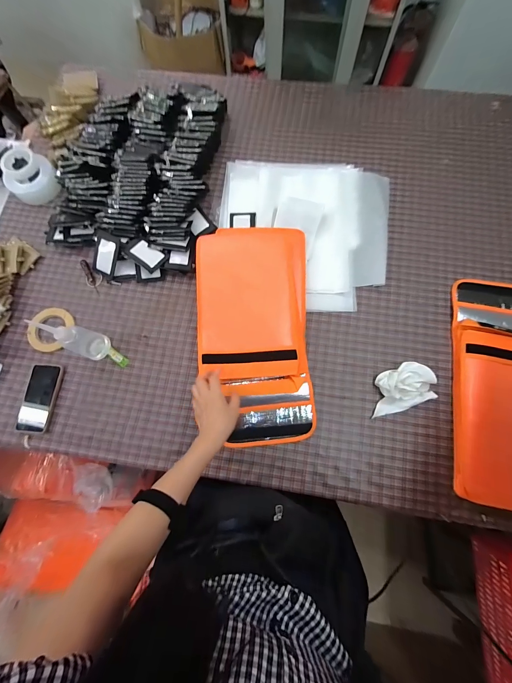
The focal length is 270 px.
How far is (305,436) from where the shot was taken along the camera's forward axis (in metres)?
0.62

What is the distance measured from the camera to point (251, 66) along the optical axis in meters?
1.56

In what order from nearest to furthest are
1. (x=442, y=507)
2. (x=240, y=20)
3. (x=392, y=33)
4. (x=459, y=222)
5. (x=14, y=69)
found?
(x=442, y=507) → (x=459, y=222) → (x=392, y=33) → (x=240, y=20) → (x=14, y=69)

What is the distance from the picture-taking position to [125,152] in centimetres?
76.8

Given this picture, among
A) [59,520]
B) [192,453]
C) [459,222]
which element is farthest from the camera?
[59,520]

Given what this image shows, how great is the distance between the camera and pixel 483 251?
2.378 feet

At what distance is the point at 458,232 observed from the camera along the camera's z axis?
29.25 inches

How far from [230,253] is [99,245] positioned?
34.9 cm

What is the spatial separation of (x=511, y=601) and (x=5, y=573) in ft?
4.44

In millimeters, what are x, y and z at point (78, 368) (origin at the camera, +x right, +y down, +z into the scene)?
(-445, 68, 685)

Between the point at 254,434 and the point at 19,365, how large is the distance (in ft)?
2.02

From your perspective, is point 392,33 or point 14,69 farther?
point 14,69

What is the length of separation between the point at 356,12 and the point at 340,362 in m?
1.70

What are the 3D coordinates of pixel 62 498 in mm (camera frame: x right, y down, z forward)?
(-541, 439, 766)

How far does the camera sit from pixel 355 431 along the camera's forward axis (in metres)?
0.62

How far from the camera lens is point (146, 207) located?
0.73m

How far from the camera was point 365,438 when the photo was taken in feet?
2.02

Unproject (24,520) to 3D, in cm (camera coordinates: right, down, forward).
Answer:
(-72.4, 56.0, 85.4)

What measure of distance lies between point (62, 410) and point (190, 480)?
416mm

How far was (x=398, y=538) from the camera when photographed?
1119 millimetres

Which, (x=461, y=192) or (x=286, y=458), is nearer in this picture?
(x=286, y=458)

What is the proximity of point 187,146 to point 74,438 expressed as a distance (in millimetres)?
801
